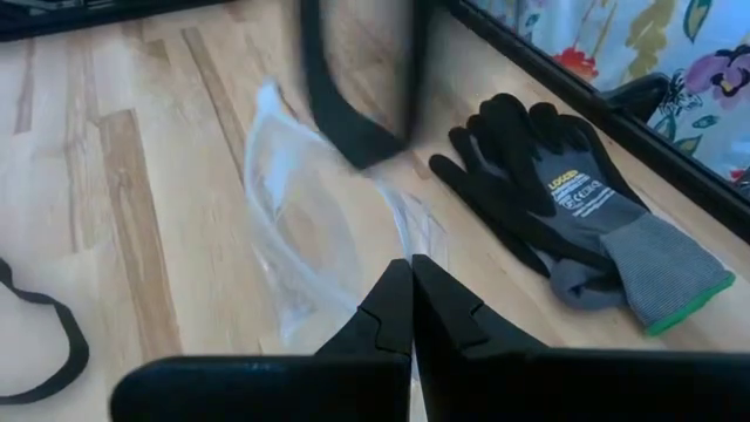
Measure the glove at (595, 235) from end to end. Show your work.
Actual size ≈ 21.3 cm
Edge pixels: (478, 114), (679, 321)
Size in pixels = √((679 - 478)² + (321 - 114)²) = 289 px
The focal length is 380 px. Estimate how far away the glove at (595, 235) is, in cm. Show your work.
Depth = focal length · actual size / size in pixels = 380 · 21.3 / 289 = 28.0 cm
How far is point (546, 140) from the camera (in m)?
0.330
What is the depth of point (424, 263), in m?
0.098
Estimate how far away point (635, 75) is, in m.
1.028
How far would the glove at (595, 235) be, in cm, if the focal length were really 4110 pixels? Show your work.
Depth = focal length · actual size / size in pixels = 4110 · 21.3 / 289 = 302.9 cm
